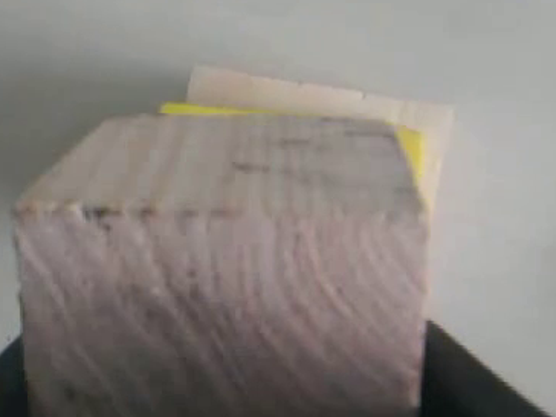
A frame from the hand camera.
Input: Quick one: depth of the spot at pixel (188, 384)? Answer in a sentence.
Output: Along the camera's viewing axis, the spot at pixel (188, 384) is 9.3 centimetres out.
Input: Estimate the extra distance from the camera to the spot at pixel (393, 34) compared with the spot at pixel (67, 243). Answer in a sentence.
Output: The spot at pixel (393, 34) is farther from the camera than the spot at pixel (67, 243) by 20.5 centimetres.
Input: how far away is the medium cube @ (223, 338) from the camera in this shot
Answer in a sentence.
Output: Looking through the camera, the medium cube @ (223, 338) is about 9.0 centimetres away.
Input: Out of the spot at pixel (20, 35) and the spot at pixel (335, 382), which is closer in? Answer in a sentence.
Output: Of the spot at pixel (20, 35) and the spot at pixel (335, 382), the one in front from the camera's view is the spot at pixel (335, 382).
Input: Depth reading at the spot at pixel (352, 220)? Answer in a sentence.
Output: The estimated depth of the spot at pixel (352, 220) from the camera is 8.5 centimetres.
